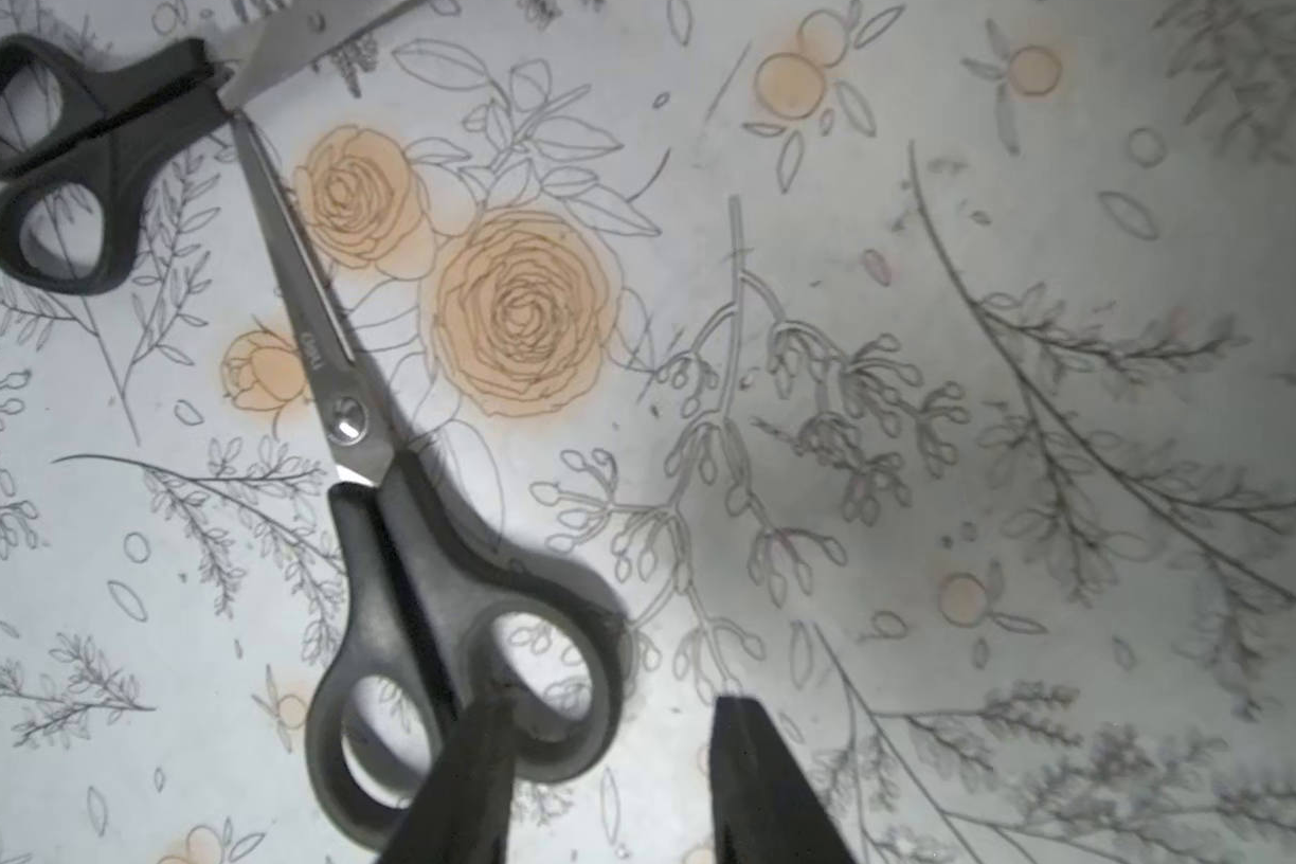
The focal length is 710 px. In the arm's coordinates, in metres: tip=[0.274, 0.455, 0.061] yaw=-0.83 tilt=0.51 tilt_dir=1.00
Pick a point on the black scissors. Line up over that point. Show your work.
Black scissors: at (144, 108)
Where the gripper would land: (646, 618)
Error right in the image: about -0.103 m
Error up in the image: about 0.094 m
Image right, in the arm's axes = (cos(yaw), sin(yaw)) = (cos(-0.83), sin(-0.83)) = (0.675, -0.738)
Image up, in the arm's axes = (-sin(yaw), cos(yaw)) = (0.738, 0.675)
Move = error right * image right + error up * image up = -0.103 * (0.675, -0.738) + 0.094 * (0.738, 0.675) = (0.000, 0.139) m
New position = tip + move = (0.274, 0.455) + (0.000, 0.139) = (0.274, 0.594) m
Length of the move = sqrt(0.000^2 + 0.139^2) = 0.139 m
Lined up to begin with (within 0.02 m)? 0.139 >= 0.02, so no
